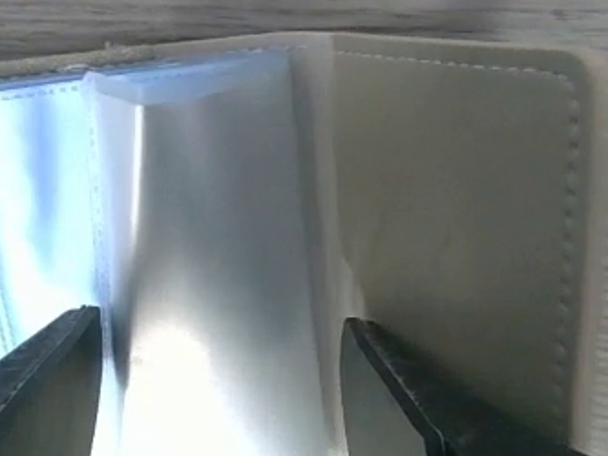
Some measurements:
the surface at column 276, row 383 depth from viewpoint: 16 cm
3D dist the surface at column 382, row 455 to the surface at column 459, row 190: 5 cm
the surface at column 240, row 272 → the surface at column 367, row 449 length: 5 cm
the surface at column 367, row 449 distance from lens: 12 cm
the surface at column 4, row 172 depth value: 14 cm
